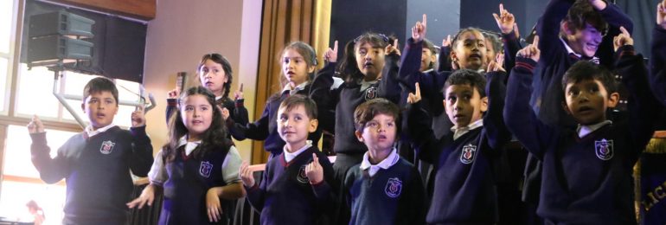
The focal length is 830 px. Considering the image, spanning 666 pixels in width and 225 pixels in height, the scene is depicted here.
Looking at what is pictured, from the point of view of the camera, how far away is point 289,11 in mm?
6125

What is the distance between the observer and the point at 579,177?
2414 mm

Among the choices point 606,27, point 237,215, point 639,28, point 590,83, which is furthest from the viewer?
point 639,28

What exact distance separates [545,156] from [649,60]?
431 millimetres

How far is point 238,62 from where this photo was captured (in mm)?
6215

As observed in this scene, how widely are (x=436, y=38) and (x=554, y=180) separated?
2938mm

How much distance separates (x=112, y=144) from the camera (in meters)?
3.76

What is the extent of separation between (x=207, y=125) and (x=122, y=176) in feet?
1.73

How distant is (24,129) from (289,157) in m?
4.58

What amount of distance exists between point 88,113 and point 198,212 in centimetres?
87

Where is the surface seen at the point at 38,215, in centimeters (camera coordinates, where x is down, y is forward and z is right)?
(65, 525, -186)

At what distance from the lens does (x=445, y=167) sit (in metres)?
2.86

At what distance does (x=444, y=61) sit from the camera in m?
3.91

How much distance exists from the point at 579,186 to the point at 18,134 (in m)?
5.76

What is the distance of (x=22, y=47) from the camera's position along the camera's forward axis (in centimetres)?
704

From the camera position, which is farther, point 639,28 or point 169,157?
point 639,28

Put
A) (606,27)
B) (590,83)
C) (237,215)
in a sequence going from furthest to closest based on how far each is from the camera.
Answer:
(237,215) > (606,27) > (590,83)

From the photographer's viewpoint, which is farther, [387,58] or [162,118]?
[162,118]

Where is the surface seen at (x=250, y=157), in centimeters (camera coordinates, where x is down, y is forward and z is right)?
(32, 606, -60)

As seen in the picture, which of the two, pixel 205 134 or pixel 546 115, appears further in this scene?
pixel 205 134

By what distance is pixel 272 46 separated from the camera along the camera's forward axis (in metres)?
6.15

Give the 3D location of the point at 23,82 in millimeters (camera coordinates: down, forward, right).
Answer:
(-257, 7180, -2668)

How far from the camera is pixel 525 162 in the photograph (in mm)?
2891
